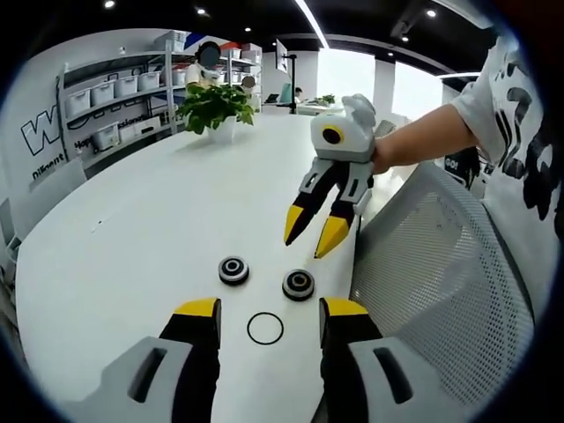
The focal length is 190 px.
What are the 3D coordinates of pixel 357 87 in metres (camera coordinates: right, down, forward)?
(2.234, -3.572, 4.029)

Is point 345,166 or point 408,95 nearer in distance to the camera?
point 345,166

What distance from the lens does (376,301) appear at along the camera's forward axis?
0.213 m

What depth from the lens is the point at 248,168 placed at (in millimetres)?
556

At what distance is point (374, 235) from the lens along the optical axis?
0.299 meters

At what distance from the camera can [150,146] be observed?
2.987ft

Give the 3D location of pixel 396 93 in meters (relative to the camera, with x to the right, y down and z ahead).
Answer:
(3.329, -3.400, 3.655)

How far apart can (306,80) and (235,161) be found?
540.7 centimetres

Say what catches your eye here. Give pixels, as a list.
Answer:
- rubber ring (265,340)

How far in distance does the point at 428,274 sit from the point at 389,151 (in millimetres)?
185

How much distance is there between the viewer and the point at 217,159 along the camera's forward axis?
2.090 ft

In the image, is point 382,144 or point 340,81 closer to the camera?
point 382,144

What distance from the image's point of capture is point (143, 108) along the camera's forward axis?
6.318ft

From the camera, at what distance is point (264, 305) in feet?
0.726

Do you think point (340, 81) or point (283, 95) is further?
point (340, 81)

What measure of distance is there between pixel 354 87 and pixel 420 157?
5.516 metres

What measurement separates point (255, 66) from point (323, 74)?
200.5 cm

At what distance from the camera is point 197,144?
0.816 metres
